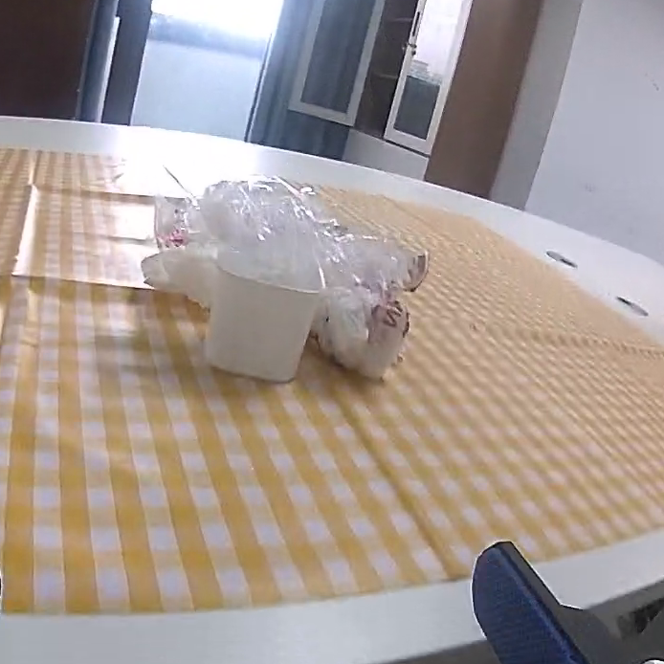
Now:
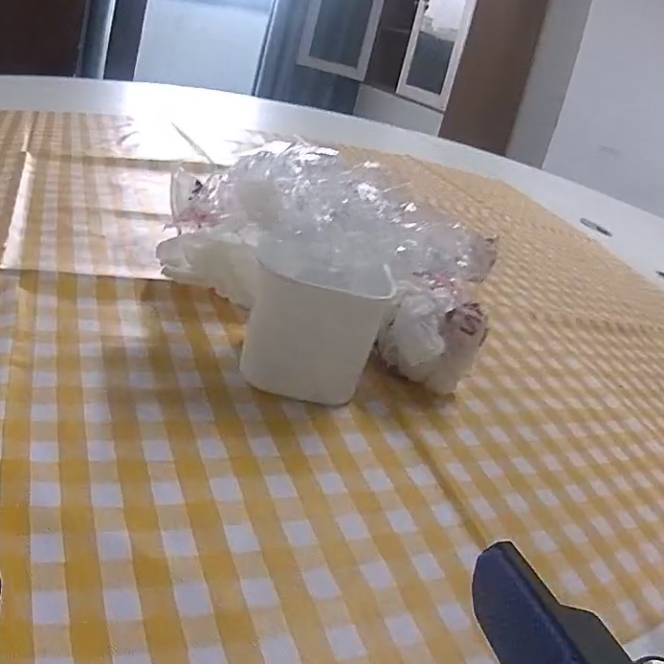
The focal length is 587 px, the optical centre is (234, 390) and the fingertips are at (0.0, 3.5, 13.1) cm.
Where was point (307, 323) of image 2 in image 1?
[254, 314]
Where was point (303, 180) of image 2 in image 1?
[250, 201]
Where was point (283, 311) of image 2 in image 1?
[236, 304]
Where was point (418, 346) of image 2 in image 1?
[347, 335]
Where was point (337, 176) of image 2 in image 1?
[279, 199]
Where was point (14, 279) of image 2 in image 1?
[24, 283]
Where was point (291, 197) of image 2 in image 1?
[240, 215]
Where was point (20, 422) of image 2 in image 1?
[29, 382]
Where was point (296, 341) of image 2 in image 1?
[245, 328]
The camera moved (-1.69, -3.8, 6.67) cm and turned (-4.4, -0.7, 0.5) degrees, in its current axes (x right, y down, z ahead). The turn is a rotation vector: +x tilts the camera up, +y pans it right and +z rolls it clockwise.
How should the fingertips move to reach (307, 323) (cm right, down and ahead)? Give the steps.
In image 1: (254, 314)
Lens distortion: small
Corrected for the turn = (254, 314) rotated by (4.4, 0.7, -0.5) degrees = (261, 267)
Disparity in y = 267 - 323 = -56 px
Pixels from centre = 267 - 390 = -123 px
Depth = (focal length * move down - pixels from centre * move ahead) / disparity = (587 * (-3.8) - (-123) * 6.67) / (-56) = (-2230.6 - (-820.41)) / (-56) = -1410.19 / (-56) = 25.2 cm
Right of the camera = (x - centre x) * depth / focal length = (307 - 234) * 25.2 / 587 = 3.1 cm
Down from the camera = (y - centre y) * depth / focal length = (323 - 390) * 25.2 / 587 = -2.9 cm
From the fingertips = (right, down, depth) - fingertips = (3.1, -2.9, 25.2) - (0.0, 3.5, 13.1) = (3.1, -6.4, 12.1) cm
Between the fingers? no
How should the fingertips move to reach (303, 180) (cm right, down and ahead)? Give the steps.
In image 1: (250, 201)
Lens distortion: too large to triangulate
Depth by eye ~ 23.5 cm
Right of the camera ~ 2.9 cm
Down from the camera ~ -8.8 cm
From the fingertips = (right, down, depth) - fingertips = (2.9, -8.8, 23.5) - (0.0, 3.5, 13.1) = (2.9, -12.3, 10.4) cm
Between the fingers? no
